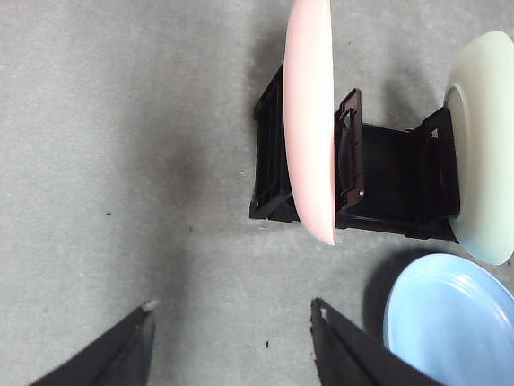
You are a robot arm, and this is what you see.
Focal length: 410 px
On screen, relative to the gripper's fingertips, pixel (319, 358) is lower.
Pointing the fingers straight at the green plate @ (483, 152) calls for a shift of 18.7 cm right and 0.7 cm up.
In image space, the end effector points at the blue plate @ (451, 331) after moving down.
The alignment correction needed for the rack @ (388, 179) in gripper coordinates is 16.4 cm right and 4.5 cm down.
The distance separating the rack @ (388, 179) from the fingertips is 35.8 cm.
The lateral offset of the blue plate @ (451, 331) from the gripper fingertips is 21.6 cm right.
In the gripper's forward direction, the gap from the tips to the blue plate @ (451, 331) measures 23.7 cm.
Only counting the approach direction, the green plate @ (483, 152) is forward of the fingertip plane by 20.1 cm.
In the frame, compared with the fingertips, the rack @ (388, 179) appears higher.
